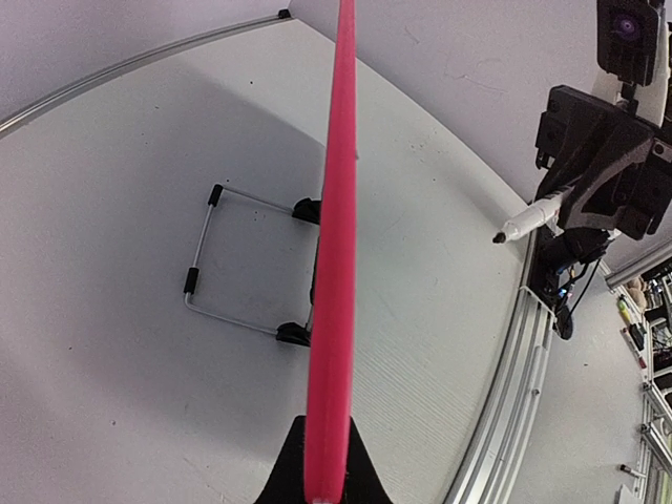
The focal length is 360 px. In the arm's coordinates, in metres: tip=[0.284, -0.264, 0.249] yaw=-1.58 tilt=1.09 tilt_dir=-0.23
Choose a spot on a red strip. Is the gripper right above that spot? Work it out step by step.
Red strip: pixel (332, 341)
Where the gripper would land: (224, 444)
Offset right in the image ≈ -0.021 m, ignoring height (the point only appears right of the landing spot because of the viewpoint)
Offset up in the image ≈ 0.007 m
Image right, in the arm's axes = (cos(yaw), sin(yaw)) = (cos(-1.58), sin(-1.58)) = (-0.009, -1.000)
Image up, in the arm's axes = (-sin(yaw), cos(yaw)) = (1.000, -0.009)
Move = offset right * image right + offset up * image up = -0.021 * (-0.009, -1.000) + 0.007 * (1.000, -0.009) = (0.007, 0.021) m
New position = tip + move = (0.284, -0.264) + (0.007, 0.021) = (0.291, -0.243) m
Distance to move = sqrt(0.007^2 + 0.021^2) = 0.022 m
Lined up (within 0.02 m)? 0.022 >= 0.02, so no
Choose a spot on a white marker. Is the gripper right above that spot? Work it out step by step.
White marker: pixel (542, 210)
Where the gripper would land: (224, 444)
Offset right in the image ≈ 0.082 m
Offset up in the image ≈ 0.076 m
Image right, in the arm's axes = (cos(yaw), sin(yaw)) = (cos(-1.58), sin(-1.58)) = (-0.009, -1.000)
Image up, in the arm's axes = (-sin(yaw), cos(yaw)) = (1.000, -0.009)
Move = offset right * image right + offset up * image up = 0.082 * (-0.009, -1.000) + 0.076 * (1.000, -0.009) = (0.075, -0.083) m
New position = tip + move = (0.284, -0.264) + (0.075, -0.083) = (0.359, -0.347) m
Distance to move = sqrt(0.075^2 + (-0.083)^2) = 0.112 m
Lined up (within 0.02 m)? 0.112 >= 0.02, so no
